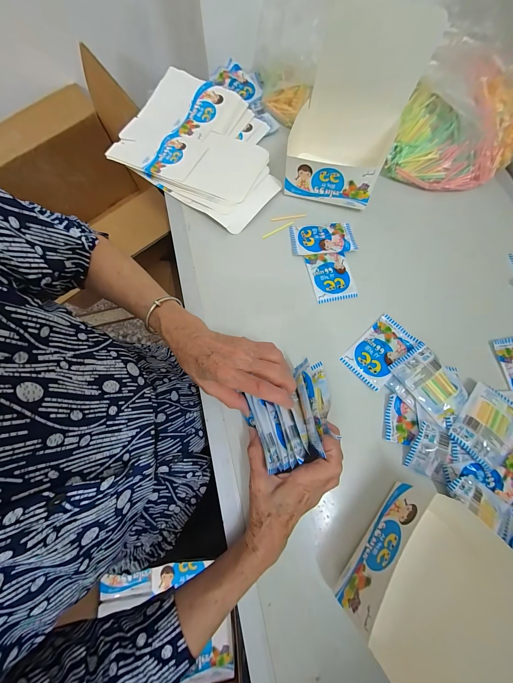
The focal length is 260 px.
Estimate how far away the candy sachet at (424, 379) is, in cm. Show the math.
Endpoints: (404, 354), (459, 413)
Physical size: about 10.7 cm
Size in pixels = sqrt((459 - 404)^2 + (413 - 354)^2) = 81 px
Depth = focal length * physical size / size in pixels = 260 * 10.7 / 81 = 34.3 cm
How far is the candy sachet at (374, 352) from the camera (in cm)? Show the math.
Endpoints: (401, 326), (358, 378)
Physical size: about 9.8 cm
Size in pixels = sqrt((401 - 358)^2 + (378 - 326)^2) = 67 px
Depth = focal length * physical size / size in pixels = 260 * 9.8 / 67 = 38.0 cm
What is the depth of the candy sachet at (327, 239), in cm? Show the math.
Endpoints: (291, 242), (354, 237)
Physical size: about 10.5 cm
Size in pixels = sqrt((354 - 291)^2 + (242 - 237)^2) = 63 px
Depth = focal length * physical size / size in pixels = 260 * 10.5 / 63 = 43.3 cm
